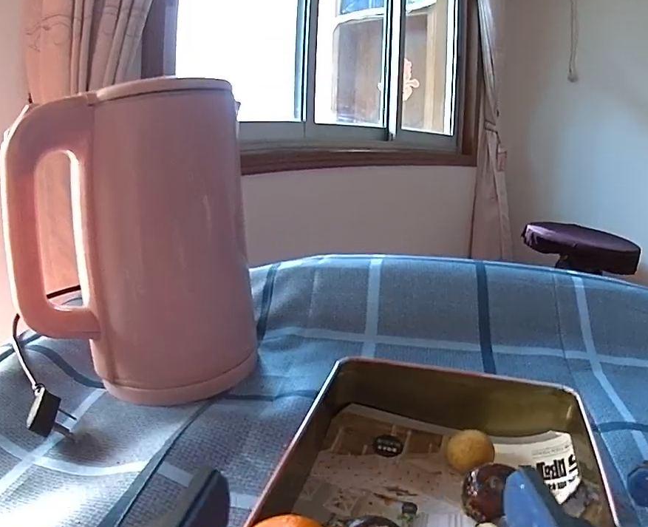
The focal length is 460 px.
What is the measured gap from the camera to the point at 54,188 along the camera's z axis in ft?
2.570

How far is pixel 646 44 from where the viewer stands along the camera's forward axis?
1794mm

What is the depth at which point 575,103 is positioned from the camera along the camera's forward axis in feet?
7.070

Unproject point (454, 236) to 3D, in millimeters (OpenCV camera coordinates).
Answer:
(670, -155, 2280)

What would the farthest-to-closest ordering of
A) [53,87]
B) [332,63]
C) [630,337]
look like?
[332,63], [53,87], [630,337]

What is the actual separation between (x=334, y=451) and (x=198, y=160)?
8.13 inches

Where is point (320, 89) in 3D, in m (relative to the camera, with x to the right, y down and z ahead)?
(-0.023, -0.631, 1.543)

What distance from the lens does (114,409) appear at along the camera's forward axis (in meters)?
0.295

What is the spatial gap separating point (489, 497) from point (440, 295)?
249mm

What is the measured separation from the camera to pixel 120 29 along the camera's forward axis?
767 mm

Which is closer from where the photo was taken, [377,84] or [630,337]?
[630,337]

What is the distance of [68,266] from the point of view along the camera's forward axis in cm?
82.3

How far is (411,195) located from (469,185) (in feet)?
1.926

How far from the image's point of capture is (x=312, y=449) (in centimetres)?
22.8

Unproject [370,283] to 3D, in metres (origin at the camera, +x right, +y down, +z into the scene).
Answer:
(0.044, 0.019, 0.426)

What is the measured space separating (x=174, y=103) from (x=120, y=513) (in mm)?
237

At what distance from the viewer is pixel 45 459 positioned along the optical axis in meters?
0.233

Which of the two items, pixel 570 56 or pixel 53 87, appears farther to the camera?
pixel 570 56

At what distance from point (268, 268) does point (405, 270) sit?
0.453 ft

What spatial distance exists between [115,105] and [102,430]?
0.214 metres

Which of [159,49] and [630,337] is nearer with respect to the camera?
[630,337]

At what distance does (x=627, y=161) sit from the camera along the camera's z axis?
202.3 cm

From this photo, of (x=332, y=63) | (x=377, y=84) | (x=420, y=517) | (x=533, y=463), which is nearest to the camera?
(x=420, y=517)
